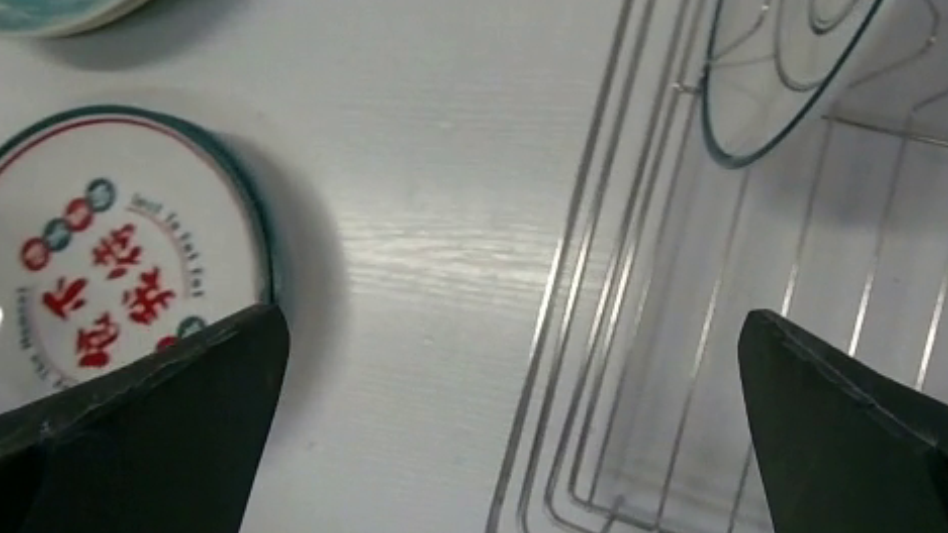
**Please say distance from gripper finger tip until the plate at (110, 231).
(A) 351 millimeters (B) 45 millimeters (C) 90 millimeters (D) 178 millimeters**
(A) 351 millimeters

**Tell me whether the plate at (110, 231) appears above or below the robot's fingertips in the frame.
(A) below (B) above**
(B) above

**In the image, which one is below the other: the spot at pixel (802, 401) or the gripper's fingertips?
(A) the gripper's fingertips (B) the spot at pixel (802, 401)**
(B) the spot at pixel (802, 401)

